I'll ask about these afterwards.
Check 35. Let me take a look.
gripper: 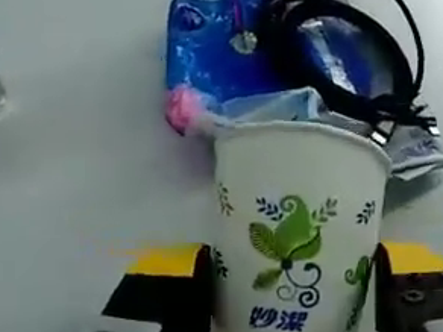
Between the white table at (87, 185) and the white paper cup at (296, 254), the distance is 11.6 centimeters.
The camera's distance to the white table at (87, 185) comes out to 15.9 centimeters.
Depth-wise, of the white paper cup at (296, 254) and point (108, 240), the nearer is the white paper cup at (296, 254).
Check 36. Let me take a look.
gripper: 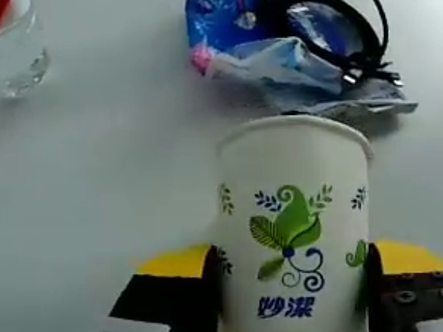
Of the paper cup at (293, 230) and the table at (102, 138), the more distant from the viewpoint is the table.
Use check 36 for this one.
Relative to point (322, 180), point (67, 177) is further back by 8.0 centimeters.
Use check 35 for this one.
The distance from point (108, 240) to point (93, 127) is 6.5 centimeters.
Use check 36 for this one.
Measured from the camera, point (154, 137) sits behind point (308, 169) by 9.6 centimeters.
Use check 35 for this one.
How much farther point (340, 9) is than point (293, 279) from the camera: 9.8 centimeters.
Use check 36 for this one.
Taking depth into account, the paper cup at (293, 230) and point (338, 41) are 20.0 centimeters apart.
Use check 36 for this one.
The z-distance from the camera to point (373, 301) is 8.5 centimeters.
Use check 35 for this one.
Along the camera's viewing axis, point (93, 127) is 17.4 centimeters out.
